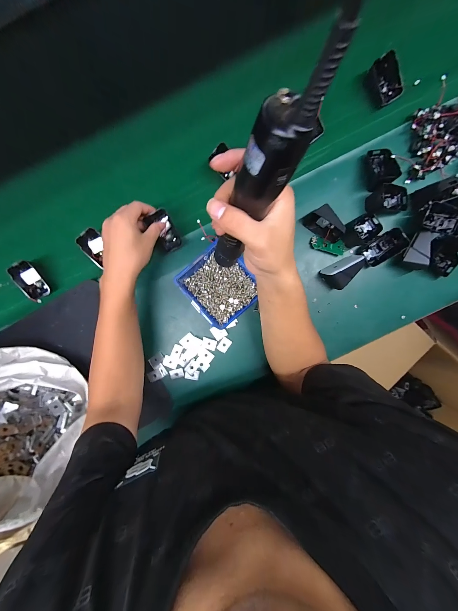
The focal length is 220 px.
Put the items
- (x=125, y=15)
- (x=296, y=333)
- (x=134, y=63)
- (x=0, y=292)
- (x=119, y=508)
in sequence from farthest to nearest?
(x=134, y=63), (x=125, y=15), (x=0, y=292), (x=296, y=333), (x=119, y=508)

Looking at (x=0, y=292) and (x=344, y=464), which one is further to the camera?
(x=0, y=292)

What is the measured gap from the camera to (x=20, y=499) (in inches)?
12.77

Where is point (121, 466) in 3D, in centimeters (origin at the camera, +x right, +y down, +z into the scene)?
(-12.4, 18.5, 25.9)

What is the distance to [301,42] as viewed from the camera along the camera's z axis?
41.1cm

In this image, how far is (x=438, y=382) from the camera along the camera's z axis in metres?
0.84

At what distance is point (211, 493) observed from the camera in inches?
7.79

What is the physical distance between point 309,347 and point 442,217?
13.76 inches

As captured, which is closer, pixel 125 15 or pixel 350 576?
pixel 350 576

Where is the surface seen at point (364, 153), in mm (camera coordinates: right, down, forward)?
(250, -282, 415)

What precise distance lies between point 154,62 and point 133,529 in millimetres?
1153

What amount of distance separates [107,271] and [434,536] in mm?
412

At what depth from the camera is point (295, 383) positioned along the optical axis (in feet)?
1.12

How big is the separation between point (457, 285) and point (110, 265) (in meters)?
0.61

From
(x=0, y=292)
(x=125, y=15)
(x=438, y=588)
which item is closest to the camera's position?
(x=438, y=588)

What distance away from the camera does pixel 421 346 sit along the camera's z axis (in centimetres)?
54.4

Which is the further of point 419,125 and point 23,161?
point 23,161

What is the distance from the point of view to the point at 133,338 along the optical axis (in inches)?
14.28

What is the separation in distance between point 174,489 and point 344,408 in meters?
0.18

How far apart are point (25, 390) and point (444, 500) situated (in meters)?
0.57

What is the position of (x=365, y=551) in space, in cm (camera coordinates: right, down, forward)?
(8.5, 15.3, 13.9)

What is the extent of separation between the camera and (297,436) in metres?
0.22

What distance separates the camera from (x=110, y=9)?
63.6 centimetres
